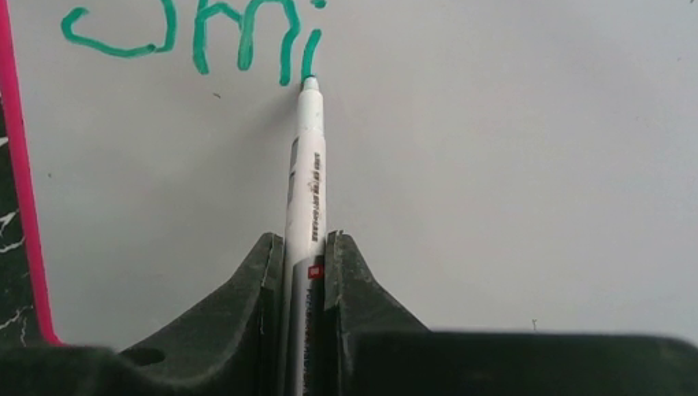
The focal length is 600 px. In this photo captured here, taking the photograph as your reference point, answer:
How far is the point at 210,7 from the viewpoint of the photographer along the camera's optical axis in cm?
17.5

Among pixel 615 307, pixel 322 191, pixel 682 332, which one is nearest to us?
pixel 322 191

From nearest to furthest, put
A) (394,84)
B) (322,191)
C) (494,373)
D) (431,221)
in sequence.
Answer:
(494,373)
(322,191)
(394,84)
(431,221)

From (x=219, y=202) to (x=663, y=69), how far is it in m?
0.17

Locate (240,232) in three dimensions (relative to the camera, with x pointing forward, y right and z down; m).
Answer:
(0.244, -0.045, 0.014)

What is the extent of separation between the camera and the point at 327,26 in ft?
0.60

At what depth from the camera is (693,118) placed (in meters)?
0.22

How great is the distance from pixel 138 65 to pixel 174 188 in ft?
0.18

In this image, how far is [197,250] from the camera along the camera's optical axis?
0.820ft

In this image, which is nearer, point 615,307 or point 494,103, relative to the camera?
point 494,103

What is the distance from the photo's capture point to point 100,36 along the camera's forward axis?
179mm

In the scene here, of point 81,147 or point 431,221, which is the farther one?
point 431,221

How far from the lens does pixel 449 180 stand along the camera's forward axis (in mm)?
232

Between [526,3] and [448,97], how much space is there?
0.04 m

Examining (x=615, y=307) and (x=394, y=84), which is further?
(x=615, y=307)

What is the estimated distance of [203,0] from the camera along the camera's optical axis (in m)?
0.17

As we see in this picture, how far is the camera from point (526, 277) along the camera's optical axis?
27.8 centimetres

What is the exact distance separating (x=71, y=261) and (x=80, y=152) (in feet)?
0.20

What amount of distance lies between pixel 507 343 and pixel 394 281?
243 mm

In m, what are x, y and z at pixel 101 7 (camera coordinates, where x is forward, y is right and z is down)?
(0.173, -0.074, -0.057)

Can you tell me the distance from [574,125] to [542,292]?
0.335 ft

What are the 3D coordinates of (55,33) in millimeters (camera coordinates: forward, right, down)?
(177, -90, -50)

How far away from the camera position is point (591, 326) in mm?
312
